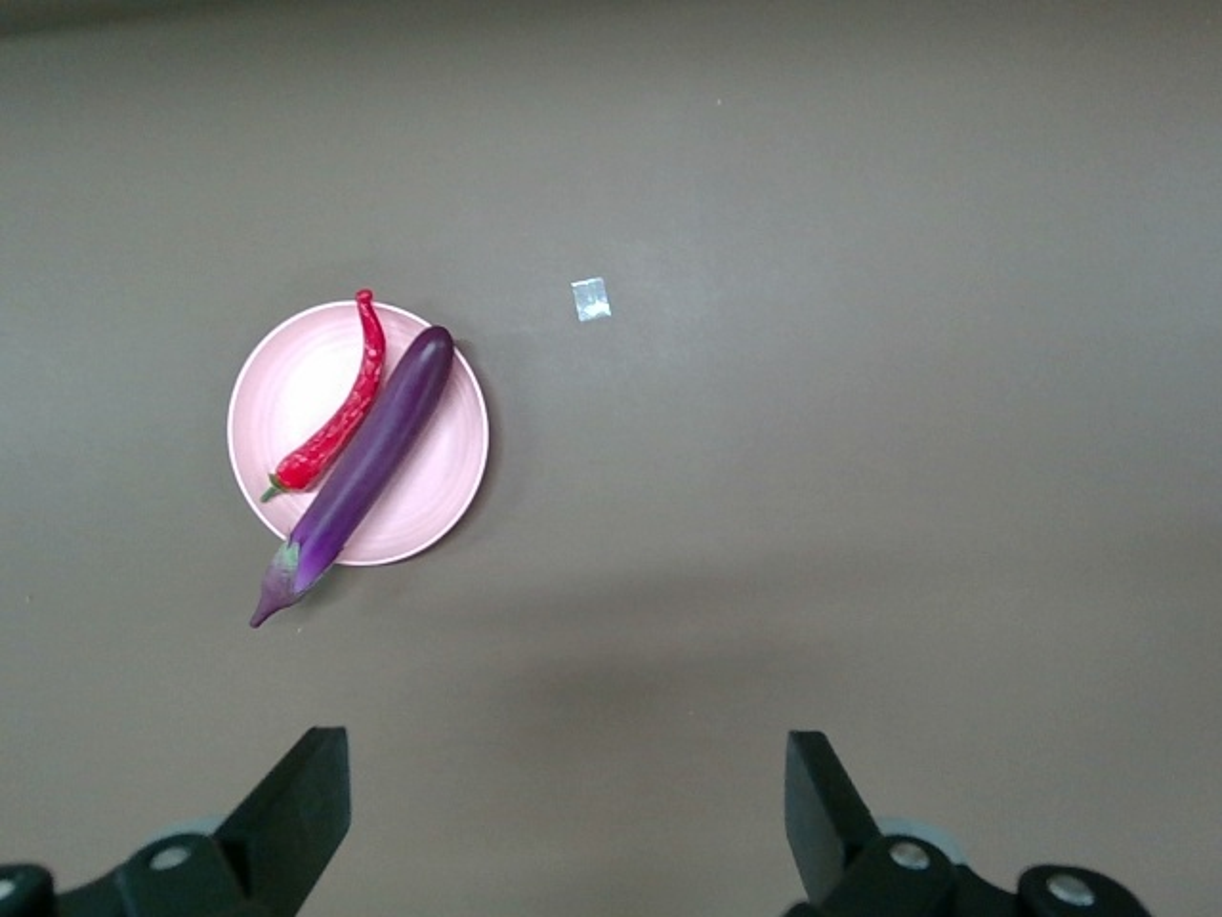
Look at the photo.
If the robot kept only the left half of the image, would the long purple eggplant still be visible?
yes
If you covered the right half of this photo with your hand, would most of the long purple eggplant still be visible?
yes
